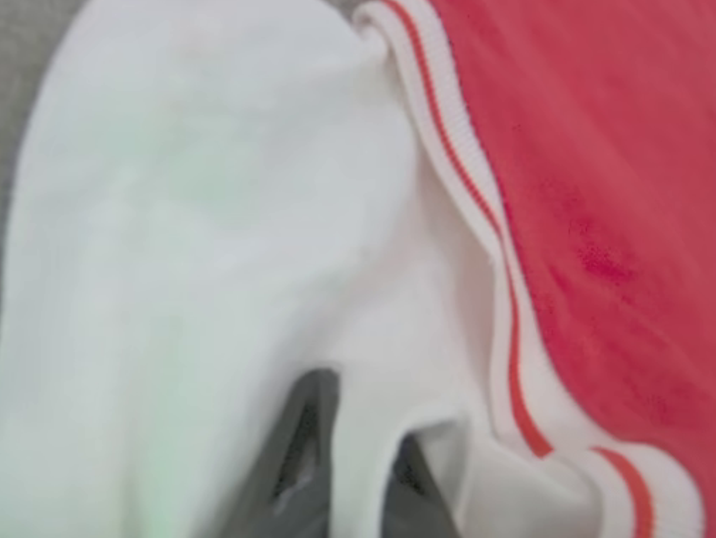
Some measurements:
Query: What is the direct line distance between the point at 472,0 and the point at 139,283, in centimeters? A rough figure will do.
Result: 10
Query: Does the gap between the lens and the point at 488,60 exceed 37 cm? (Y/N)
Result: N
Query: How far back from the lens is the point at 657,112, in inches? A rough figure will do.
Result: 8
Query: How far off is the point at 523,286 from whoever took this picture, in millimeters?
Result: 136
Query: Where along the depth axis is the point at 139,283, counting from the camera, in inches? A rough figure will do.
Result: 4
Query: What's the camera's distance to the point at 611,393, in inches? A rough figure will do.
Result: 5
